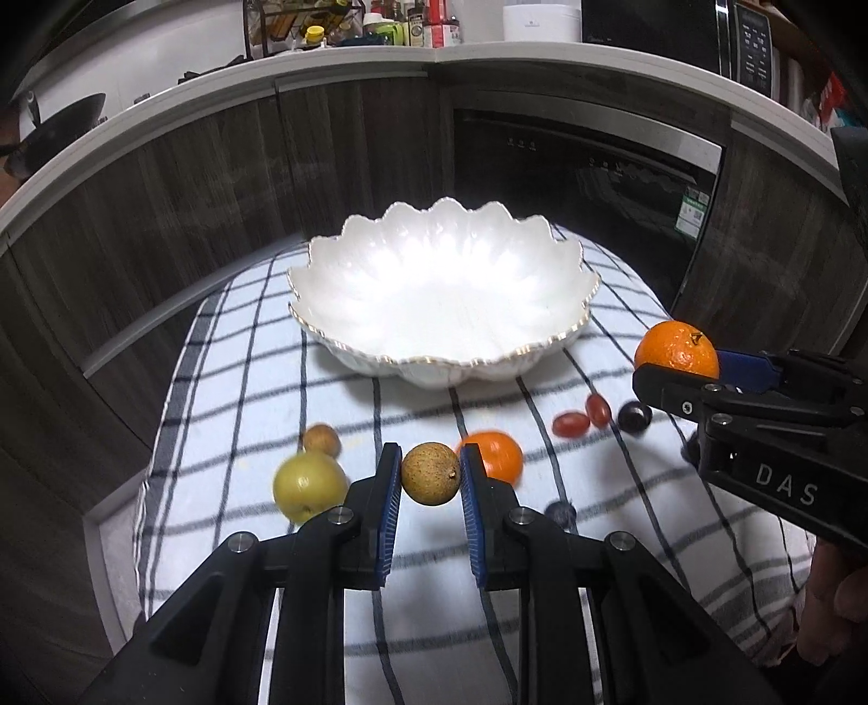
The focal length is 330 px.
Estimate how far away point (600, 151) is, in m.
0.44
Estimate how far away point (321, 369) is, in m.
0.29
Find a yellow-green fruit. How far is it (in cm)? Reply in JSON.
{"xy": [312, 483], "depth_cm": 17.4}
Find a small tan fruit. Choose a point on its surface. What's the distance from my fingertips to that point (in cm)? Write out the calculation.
Where the fingertips would meet: at (427, 456), depth ≈ 13.1 cm
Small tan fruit: at (320, 436), depth ≈ 22.0 cm
Ahead = object depth - fingertip depth = 22.0 - 13.1 = 8.9 cm
Right of the fingertips ≈ -7.4 cm
Down from the fingertips ≈ 1.2 cm
Distance = sqrt(ahead^2 + right^2 + down^2) = sqrt(8.9^2 + (-7.4)^2 + 1.2^2) = 11.6 cm
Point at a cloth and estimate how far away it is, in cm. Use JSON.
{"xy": [251, 383], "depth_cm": 27.9}
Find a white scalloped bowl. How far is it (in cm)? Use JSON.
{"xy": [444, 294], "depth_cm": 35.2}
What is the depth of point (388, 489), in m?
0.09
